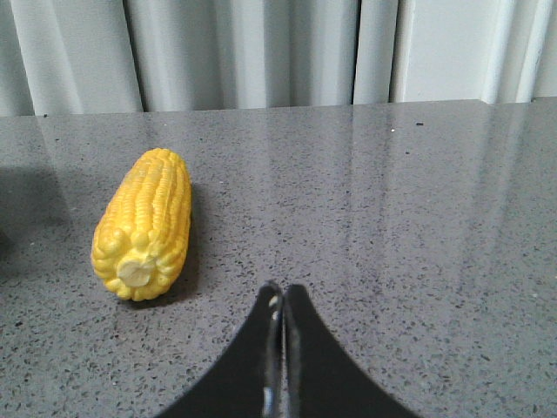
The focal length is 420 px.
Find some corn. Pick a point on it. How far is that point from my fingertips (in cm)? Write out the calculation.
Where the fingertips would meet: at (284, 315), depth ≈ 11.7 cm
Corn: at (142, 232), depth ≈ 22.0 cm
Ahead = object depth − fingertip depth = 22.0 − 11.7 = 10.3 cm
Right of the fingertips ≈ -7.2 cm
Down from the fingertips ≈ -1.5 cm
Straight-line distance = √(ahead² + right² + down²) = √(10.3² + (-7.2)² + (-1.5)²) = 12.7 cm
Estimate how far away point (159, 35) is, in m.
0.563
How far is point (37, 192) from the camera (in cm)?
37.5
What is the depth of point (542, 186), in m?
0.362
